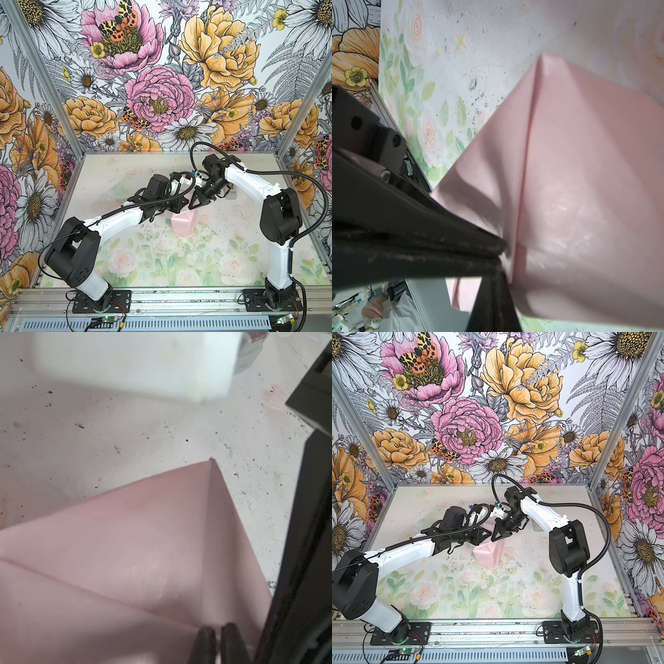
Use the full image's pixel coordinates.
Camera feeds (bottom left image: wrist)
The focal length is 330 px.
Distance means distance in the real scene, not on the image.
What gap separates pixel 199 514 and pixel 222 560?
1.7cm

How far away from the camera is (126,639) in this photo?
0.097 metres

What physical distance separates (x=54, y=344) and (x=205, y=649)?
0.238 feet

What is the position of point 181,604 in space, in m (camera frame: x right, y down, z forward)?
(0.006, 0.030, 0.103)

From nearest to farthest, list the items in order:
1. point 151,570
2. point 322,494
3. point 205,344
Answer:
point 205,344, point 322,494, point 151,570

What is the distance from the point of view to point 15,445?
23.6cm

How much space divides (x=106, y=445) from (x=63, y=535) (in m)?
0.163

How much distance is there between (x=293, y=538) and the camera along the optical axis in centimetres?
9.2

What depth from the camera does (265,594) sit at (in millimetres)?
116

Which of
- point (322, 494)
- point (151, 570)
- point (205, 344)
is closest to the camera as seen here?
point (205, 344)

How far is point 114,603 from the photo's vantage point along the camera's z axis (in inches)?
3.90

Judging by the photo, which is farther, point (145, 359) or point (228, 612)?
point (228, 612)

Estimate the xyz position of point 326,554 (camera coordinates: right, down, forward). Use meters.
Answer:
(0.040, 0.013, 0.078)

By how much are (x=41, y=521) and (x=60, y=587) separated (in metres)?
0.018

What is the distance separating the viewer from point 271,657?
0.097 m

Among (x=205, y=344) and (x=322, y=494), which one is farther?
(x=322, y=494)

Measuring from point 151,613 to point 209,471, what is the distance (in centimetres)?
4.7

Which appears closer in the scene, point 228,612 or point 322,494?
point 322,494

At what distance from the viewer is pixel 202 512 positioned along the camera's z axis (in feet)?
0.370

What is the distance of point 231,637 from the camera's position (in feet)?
0.296

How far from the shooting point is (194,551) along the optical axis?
0.357ft

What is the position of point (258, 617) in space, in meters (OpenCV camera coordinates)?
(0.032, 0.038, 0.113)

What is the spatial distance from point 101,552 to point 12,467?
0.512 ft
